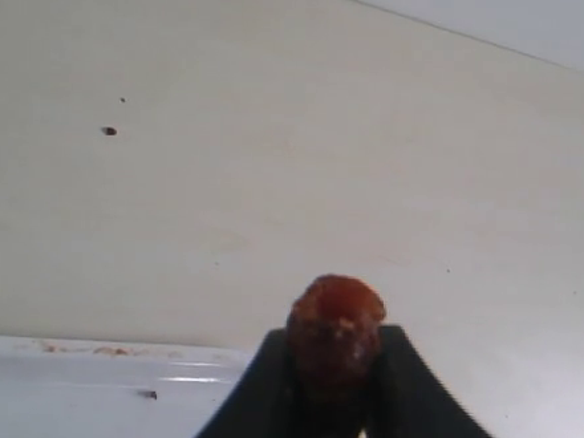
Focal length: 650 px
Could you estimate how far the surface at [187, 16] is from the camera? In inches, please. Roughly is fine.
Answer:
13 inches
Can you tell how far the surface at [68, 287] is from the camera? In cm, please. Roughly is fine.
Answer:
27 centimetres
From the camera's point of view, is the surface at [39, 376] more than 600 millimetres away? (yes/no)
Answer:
no
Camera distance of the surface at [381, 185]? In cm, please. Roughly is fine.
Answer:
36 centimetres
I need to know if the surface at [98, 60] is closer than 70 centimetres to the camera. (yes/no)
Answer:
yes
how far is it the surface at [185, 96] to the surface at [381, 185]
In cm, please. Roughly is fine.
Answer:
12 centimetres
